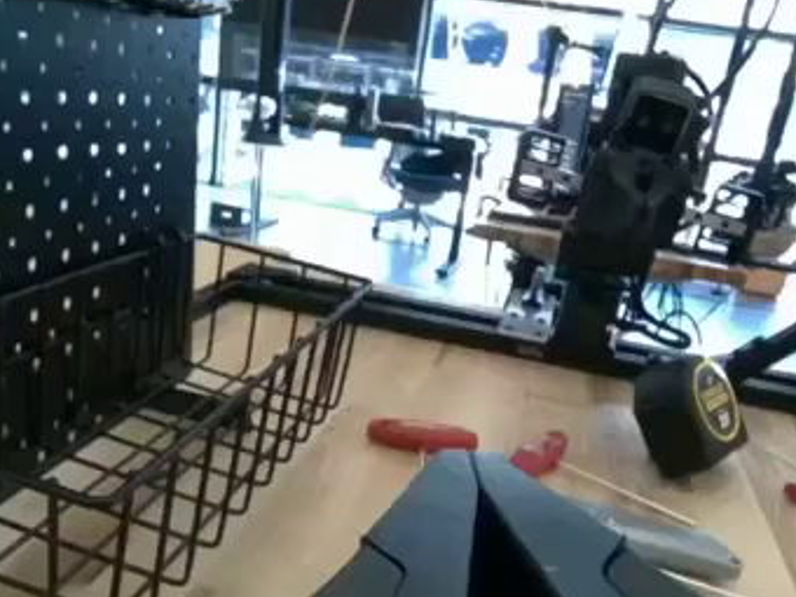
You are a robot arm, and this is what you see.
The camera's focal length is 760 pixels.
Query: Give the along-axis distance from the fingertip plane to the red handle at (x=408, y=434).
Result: 12.6 in
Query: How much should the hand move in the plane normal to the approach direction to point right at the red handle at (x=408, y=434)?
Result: 0.2 in to the left / 5.7 in down
